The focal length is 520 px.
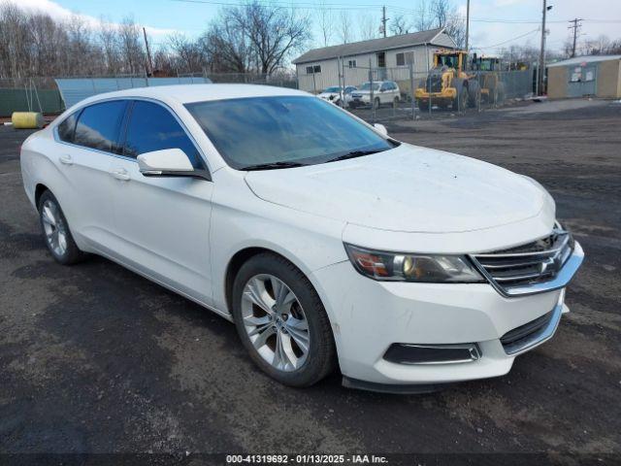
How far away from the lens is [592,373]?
2.92 meters

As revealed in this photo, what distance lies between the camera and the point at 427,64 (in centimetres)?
4612

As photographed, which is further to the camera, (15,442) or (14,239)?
(14,239)

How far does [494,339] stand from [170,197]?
2.15 metres

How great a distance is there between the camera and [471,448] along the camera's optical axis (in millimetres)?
2398

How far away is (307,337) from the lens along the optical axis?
2725mm

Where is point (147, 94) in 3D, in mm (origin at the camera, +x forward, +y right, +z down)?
(3891, -1217, -1036)

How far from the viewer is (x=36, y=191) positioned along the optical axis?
523 cm

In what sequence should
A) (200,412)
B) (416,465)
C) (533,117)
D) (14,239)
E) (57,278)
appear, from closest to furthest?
1. (416,465)
2. (200,412)
3. (57,278)
4. (14,239)
5. (533,117)

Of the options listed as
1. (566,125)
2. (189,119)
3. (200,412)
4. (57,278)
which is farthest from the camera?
(566,125)

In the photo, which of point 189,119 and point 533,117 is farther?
point 533,117

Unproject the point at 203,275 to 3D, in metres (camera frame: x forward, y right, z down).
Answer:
(3.25, -0.67, 0.26)

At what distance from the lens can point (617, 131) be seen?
14.5m

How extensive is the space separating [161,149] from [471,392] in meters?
2.44

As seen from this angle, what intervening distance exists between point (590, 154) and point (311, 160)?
9150 mm

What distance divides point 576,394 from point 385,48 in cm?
5050

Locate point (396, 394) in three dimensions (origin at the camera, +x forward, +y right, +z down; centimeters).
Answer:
(280, 46, 87)

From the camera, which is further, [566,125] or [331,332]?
[566,125]

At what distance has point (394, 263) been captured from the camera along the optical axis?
235 cm

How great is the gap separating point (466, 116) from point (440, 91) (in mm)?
3001

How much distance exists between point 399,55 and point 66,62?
35666mm

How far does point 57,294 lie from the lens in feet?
14.5

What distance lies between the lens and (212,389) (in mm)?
2953
